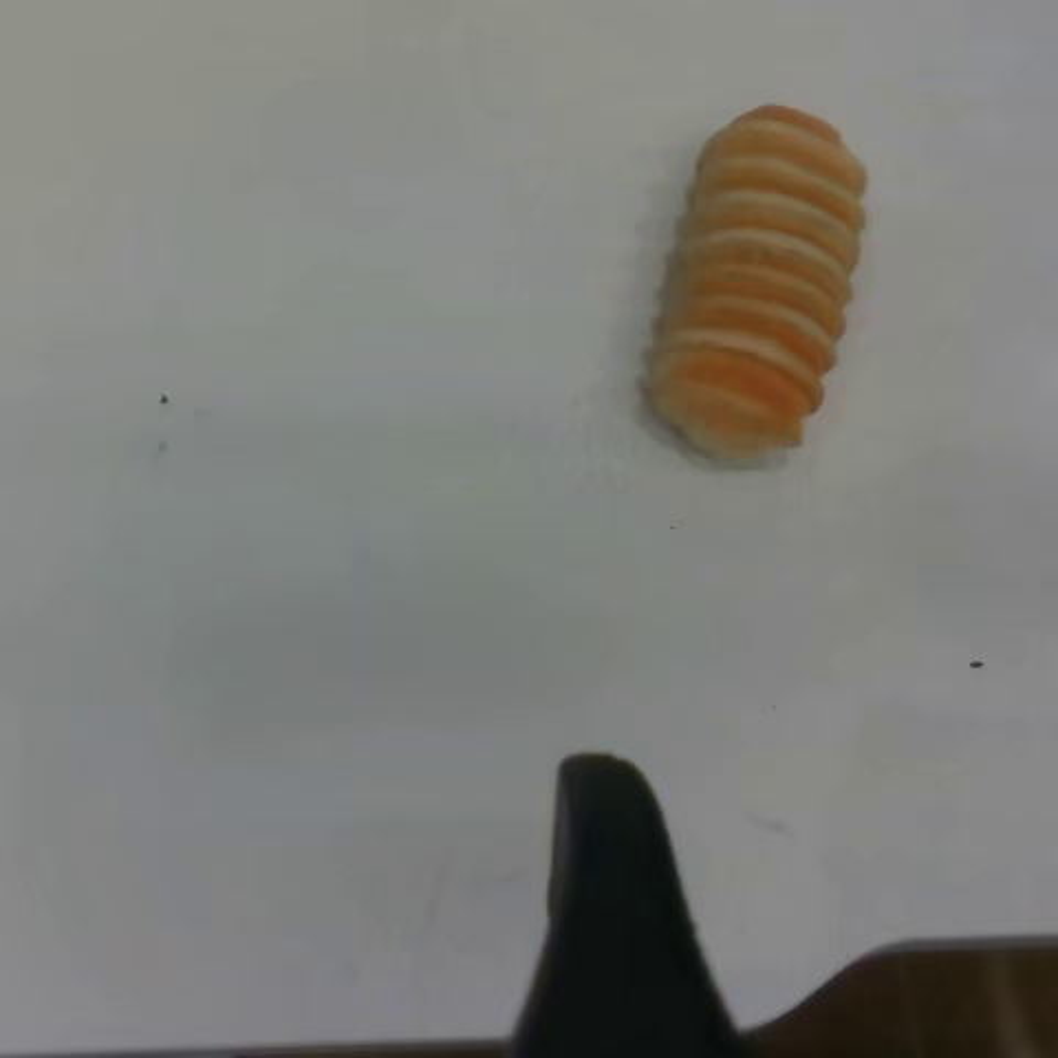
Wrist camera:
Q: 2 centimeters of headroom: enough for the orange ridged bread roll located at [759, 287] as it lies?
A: nope
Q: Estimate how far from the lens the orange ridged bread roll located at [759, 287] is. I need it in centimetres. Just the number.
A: 46.6
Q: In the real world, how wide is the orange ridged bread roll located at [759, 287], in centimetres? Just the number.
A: 6.1
